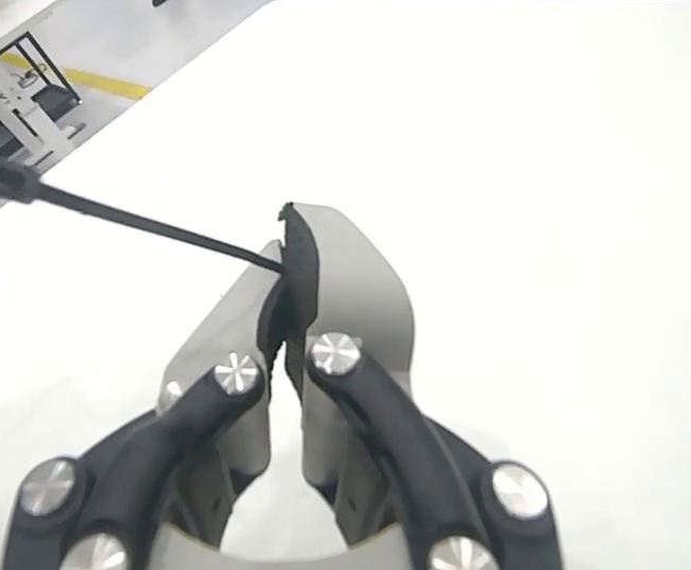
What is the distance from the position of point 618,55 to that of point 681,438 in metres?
0.261

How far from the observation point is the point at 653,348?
229 mm

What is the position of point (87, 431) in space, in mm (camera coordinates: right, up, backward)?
(-159, -88, -296)

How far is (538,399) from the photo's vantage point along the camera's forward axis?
0.232 m

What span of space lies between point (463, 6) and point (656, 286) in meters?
0.327

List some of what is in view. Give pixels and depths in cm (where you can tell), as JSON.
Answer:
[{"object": "table", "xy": [619, 137], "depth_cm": 29.4}, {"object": "black zip tie", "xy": [184, 237]}]

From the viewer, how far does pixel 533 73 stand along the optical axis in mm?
347

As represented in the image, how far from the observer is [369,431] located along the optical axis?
0.081 metres

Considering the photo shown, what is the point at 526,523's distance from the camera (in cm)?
7.1

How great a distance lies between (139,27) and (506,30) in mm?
2655

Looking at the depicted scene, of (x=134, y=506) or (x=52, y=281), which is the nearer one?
(x=134, y=506)

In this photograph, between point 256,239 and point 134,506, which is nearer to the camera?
point 134,506

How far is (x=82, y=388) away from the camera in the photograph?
1.032 ft

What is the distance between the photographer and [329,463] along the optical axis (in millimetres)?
94

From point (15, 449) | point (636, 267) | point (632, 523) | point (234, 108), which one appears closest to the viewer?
point (632, 523)

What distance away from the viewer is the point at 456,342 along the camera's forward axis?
10.18 inches

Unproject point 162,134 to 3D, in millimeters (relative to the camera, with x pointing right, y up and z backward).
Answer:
(-190, 158, -468)

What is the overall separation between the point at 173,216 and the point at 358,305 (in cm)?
32.5
